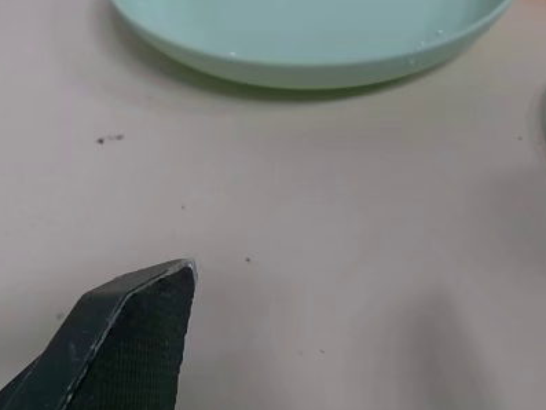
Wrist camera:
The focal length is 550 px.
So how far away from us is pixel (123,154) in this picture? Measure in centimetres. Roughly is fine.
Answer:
The camera is 20 cm from pixel (123,154).
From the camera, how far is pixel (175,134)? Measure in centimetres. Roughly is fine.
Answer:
Looks like 21 cm.
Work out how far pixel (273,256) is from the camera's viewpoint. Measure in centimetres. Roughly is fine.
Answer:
About 16 cm.
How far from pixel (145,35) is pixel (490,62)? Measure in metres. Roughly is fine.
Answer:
Close to 0.14 m.
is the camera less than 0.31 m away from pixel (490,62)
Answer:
Yes
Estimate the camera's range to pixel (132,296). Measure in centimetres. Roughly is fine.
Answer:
8 cm or so.
